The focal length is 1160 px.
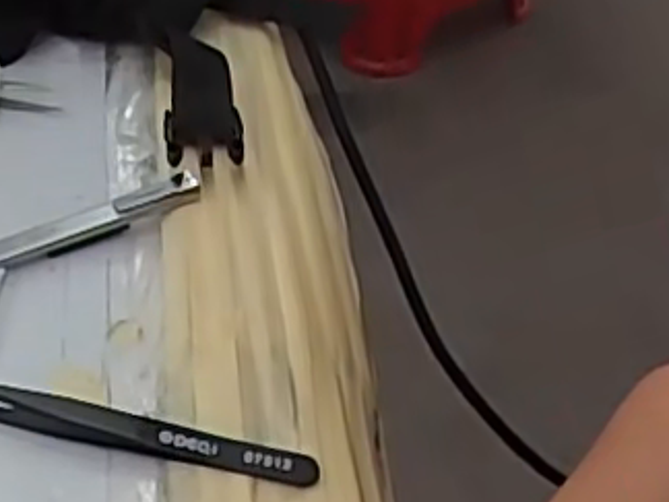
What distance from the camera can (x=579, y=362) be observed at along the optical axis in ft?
5.276

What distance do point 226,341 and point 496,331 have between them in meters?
1.220

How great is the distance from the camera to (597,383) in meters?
1.603

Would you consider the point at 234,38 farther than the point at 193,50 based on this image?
Yes

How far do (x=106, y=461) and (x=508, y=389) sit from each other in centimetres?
126.9

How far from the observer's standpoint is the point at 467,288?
154.6 centimetres

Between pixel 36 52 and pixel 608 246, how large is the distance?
122.6 cm

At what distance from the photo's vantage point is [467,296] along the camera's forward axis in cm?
154.6

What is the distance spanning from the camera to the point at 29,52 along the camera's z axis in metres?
0.506

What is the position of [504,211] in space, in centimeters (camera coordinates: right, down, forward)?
(22.4, -5.3, 161.6)

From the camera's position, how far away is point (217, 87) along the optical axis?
1.465ft

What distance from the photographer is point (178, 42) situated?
1.505ft

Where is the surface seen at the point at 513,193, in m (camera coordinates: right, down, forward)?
(0.240, -0.080, 1.650)

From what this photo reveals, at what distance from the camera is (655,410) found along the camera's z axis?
1.216 ft

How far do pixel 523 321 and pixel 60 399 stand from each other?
1.279 metres

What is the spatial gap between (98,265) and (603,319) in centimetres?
129.7

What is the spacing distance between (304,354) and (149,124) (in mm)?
138

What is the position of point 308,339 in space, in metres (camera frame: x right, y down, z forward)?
(-0.009, 0.029, 0.383)

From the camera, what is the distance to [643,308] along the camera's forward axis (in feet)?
5.358
